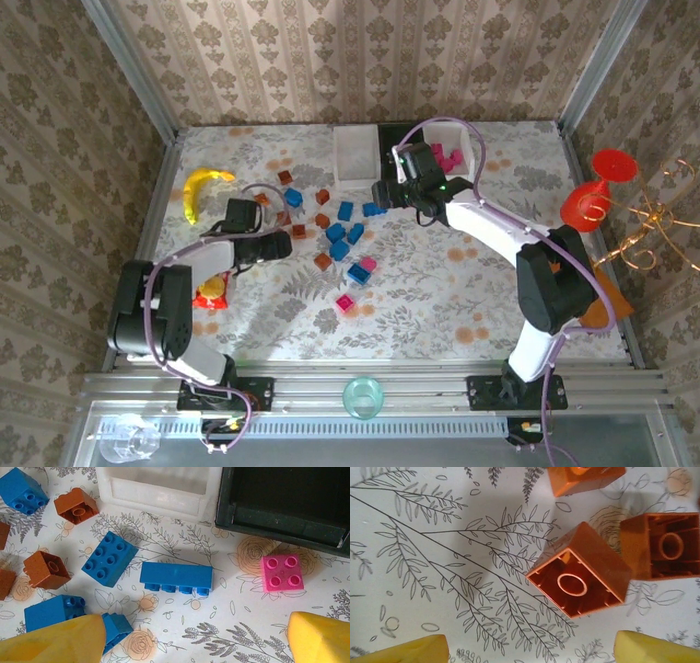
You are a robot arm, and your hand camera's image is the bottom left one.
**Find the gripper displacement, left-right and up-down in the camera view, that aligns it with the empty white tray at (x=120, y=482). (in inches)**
2.8 left and 0.9 up

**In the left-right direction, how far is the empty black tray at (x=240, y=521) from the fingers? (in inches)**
1.6 right

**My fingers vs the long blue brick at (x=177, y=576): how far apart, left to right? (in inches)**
0.6 left

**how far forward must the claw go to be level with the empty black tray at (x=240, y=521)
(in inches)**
4.9

